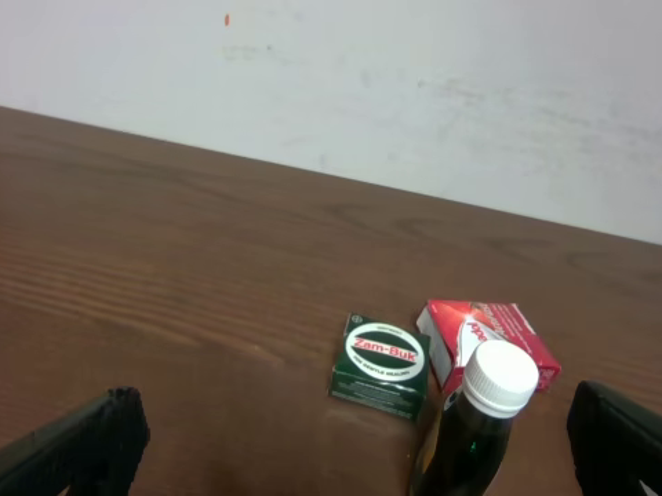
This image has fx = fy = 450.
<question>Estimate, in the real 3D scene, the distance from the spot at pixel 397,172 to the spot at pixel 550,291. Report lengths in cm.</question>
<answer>24.3</answer>
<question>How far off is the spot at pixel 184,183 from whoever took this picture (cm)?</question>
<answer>52.4</answer>
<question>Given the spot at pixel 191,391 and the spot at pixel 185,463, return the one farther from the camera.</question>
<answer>spot at pixel 191,391</answer>
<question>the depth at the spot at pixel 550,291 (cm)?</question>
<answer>45.7</answer>
